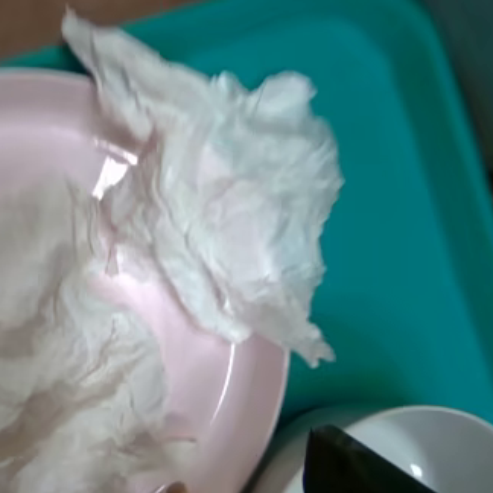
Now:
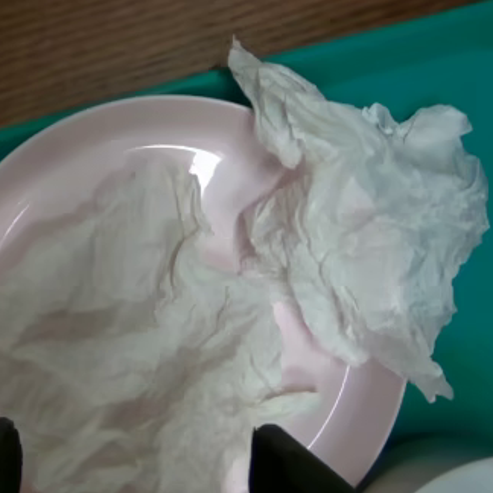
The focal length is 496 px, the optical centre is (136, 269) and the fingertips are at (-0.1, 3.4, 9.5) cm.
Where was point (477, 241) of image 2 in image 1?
[334, 197]
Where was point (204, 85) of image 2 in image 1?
[44, 63]
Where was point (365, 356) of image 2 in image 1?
[247, 332]
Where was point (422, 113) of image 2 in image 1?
[269, 79]
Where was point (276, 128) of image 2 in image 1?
[120, 97]
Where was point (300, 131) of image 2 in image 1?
[145, 97]
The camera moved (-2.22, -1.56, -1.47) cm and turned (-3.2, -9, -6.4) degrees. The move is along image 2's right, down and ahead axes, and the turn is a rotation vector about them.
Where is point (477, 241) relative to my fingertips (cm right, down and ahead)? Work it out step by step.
In image 1: (334, 197)
Lens distortion: small
Corrected for the turn = (334, 197) rotated by (3.2, 9, 6.4) degrees = (443, 191)
Shift in y = 191 − 241 = -50 px
Pixels from centre = 191 − 269 = -78 px
Depth = (focal length × move down − pixels from centre × move ahead) ÷ shift = (496 × (-1.56) − (-78) × (-1.47)) ÷ (-50) = (-773.76 − 114.66) ÷ (-50) = -888.42 ÷ (-50) = 17.8 cm
Right of the camera ≈ 12.4 cm
Down from the camera ≈ -1.0 cm
From the fingertips = (right, down, depth) − fingertips = (12.4, -1.0, 17.8) − (-0.1, 3.4, 9.5) = (12.5, -4.4, 8.3) cm
Between the fingers? no
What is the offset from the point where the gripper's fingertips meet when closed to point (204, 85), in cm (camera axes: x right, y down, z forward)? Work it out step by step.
In image 1: (44, 63)
Lens distortion: small
Corrected for the turn = (44, 63) rotated by (3.2, 9, 6.4) degrees = (147, 28)
Shift in x = 147 − 204 = -57 px
Pixels from centre = 147 − 136 = 11 px
Depth = (focal length × move right − pixels from centre × move ahead) ÷ shift = (496 × (-2.22) − 11 × (-1.47)) ÷ (-57) = (-1101.12 − (-16.17)) ÷ (-57) = -1084.95 ÷ (-57) = 19.0 cm
Right of the camera = (x − centre x) × depth ÷ focal length = (204 − 136) × 19.0 ÷ 496 = 2.6 cm
Down from the camera = (y − centre y) × depth ÷ focal length = (85 − 269) × 19.0 ÷ 496 = -7.0 cm
From the fingertips = (right, down, depth) − fingertips = (2.6, -7.0, 19.0) − (-0.1, 3.4, 9.5) = (2.7, -10.4, 9.5) cm
Between the fingers? no
